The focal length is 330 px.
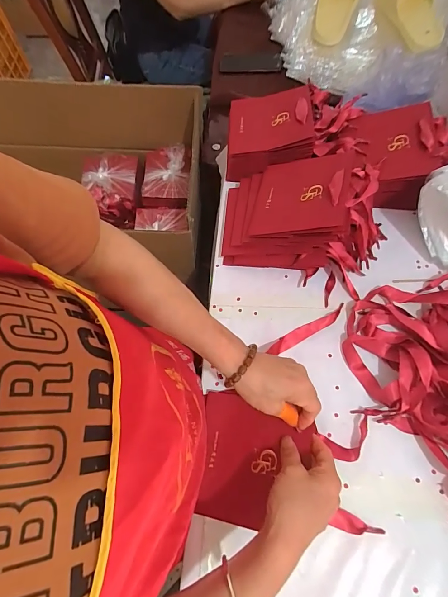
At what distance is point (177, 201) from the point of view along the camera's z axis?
85.3 cm

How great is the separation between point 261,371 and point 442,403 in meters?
0.26

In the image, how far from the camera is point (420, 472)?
1.312 feet

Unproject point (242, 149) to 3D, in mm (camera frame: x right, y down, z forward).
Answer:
(31, -245, 540)

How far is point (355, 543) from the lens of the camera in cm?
37.1

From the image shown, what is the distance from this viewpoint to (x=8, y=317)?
15.3 centimetres

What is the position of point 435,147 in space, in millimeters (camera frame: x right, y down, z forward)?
(319, -228, 498)

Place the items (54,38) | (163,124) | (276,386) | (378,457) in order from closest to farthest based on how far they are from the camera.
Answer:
(276,386) → (378,457) → (163,124) → (54,38)

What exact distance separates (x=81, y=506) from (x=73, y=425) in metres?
0.04

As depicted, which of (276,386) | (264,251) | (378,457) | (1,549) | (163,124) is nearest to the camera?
(1,549)

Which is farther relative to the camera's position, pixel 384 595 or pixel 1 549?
pixel 384 595

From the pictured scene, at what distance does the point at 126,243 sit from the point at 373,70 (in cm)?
60.4

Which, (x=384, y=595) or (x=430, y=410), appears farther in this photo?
(x=430, y=410)

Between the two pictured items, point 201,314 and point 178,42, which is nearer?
point 201,314

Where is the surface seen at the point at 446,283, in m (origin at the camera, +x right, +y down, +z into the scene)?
(0.345, -0.024, 0.512)

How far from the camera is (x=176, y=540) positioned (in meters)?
0.29

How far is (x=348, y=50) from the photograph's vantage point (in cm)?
79.3

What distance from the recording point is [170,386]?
0.31 metres

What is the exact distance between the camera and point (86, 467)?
15.3 centimetres

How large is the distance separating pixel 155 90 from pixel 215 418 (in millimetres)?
718

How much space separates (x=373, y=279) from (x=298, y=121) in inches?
10.94

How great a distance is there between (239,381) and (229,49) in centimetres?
97.2

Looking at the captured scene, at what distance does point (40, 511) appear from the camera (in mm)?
135
